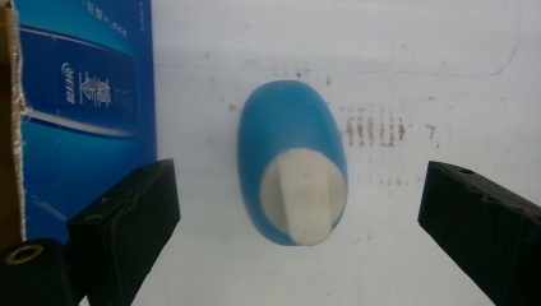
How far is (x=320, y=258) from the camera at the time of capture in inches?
12.10

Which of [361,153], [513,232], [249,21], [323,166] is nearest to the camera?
[513,232]

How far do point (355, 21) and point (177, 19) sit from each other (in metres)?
0.18

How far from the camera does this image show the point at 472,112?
0.30 metres

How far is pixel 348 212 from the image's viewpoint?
0.30 meters

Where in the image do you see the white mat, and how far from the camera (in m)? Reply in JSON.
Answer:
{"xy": [396, 58], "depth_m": 0.288}

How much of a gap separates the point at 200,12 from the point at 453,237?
284 mm

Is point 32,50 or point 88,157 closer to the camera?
point 32,50

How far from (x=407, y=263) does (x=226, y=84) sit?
0.925 feet

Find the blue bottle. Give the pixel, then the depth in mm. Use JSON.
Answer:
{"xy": [292, 168], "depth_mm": 101}

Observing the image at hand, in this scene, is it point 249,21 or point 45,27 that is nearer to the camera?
point 45,27

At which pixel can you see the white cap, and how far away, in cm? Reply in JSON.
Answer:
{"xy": [305, 195], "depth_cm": 9.7}

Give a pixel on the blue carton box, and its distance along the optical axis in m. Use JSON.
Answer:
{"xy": [83, 109], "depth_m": 0.164}

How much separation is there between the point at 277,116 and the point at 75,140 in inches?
4.69

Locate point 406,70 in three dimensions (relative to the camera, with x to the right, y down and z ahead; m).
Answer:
(0.143, -0.087, 0.290)

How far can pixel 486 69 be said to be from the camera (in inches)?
11.58

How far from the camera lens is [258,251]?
30.3cm

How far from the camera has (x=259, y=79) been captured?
11.18 inches

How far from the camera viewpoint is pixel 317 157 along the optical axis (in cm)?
10.5

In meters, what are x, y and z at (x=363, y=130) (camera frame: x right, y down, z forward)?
(0.098, -0.024, 0.295)

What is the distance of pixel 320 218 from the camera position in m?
0.10
